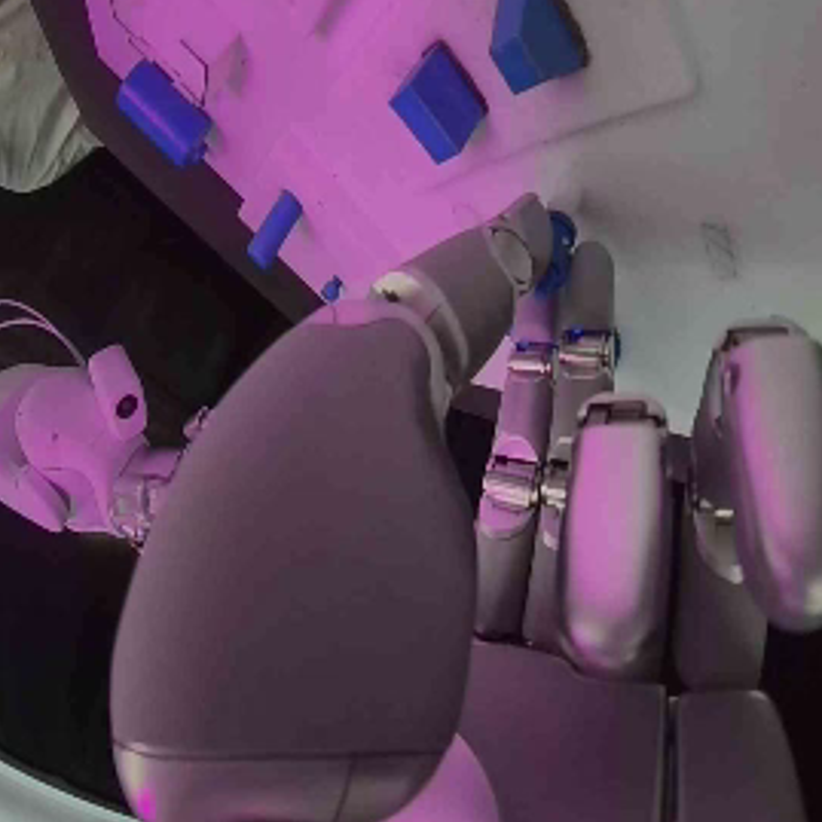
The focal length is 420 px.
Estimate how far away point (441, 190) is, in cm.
16.7
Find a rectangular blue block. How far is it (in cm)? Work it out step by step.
Pixel: (438, 99)
Opposite edges: (415, 72), (469, 139)
Span in pixels = √((469 − 415)² + (139 − 72)²) = 86 px
True span ≈ 2.1 cm
Depth = focal length × true span / span in pixels = 420 × 2.1 / 86 = 10.3 cm
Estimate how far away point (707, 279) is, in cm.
12.3
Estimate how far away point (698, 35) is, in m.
0.069
